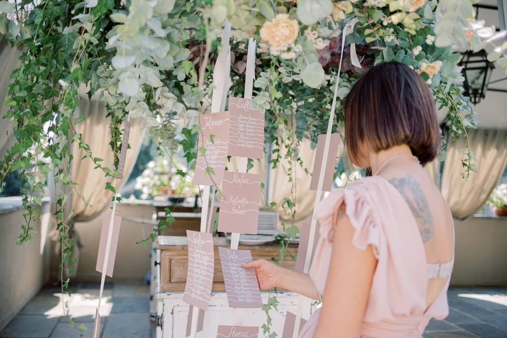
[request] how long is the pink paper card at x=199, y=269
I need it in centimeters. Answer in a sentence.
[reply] Lengthwise, the pink paper card at x=199, y=269 comes in at around 20 centimeters.
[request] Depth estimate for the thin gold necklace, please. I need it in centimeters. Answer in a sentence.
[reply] The camera is separated from the thin gold necklace by 158 centimeters.
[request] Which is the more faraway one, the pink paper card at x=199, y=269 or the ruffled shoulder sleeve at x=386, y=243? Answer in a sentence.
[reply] Of the pink paper card at x=199, y=269 and the ruffled shoulder sleeve at x=386, y=243, the one farther from the camera is the pink paper card.
